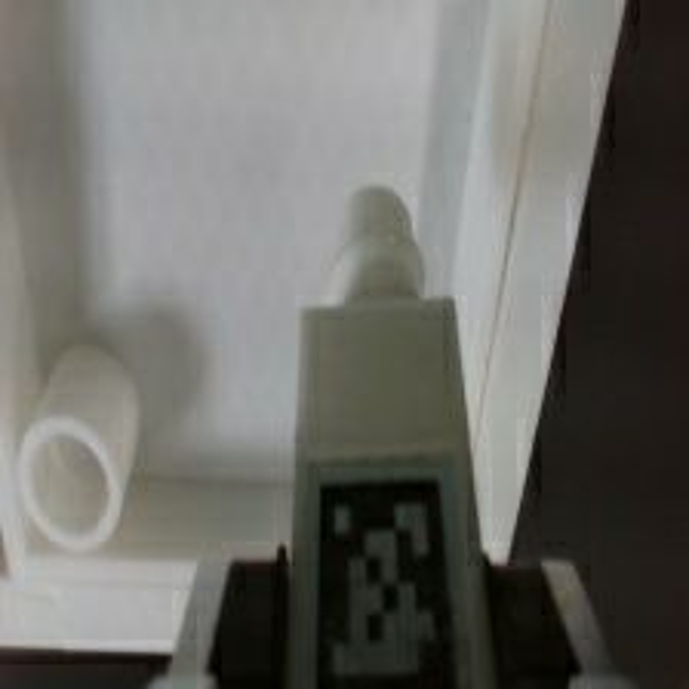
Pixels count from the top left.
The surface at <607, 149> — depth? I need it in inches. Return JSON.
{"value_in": 6.7}
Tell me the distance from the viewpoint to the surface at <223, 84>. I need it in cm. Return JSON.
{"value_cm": 15.5}
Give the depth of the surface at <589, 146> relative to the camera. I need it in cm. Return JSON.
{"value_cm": 14.1}
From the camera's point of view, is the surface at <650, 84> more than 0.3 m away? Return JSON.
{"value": false}
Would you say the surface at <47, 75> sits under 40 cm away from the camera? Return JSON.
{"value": true}
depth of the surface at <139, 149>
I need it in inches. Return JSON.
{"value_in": 6.2}
